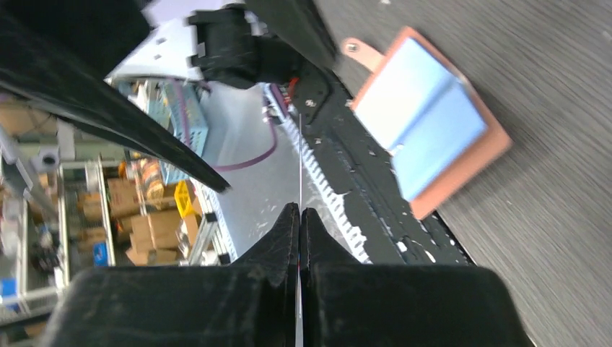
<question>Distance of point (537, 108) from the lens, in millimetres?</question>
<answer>228 millimetres</answer>
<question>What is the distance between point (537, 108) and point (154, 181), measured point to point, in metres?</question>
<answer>3.713 metres</answer>
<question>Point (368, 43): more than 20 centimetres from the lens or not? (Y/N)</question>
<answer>Y</answer>
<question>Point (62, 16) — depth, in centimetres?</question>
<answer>11.2 centimetres</answer>
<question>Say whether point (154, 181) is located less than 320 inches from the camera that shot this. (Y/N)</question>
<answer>Y</answer>
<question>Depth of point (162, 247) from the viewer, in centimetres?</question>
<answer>336.0 centimetres</answer>
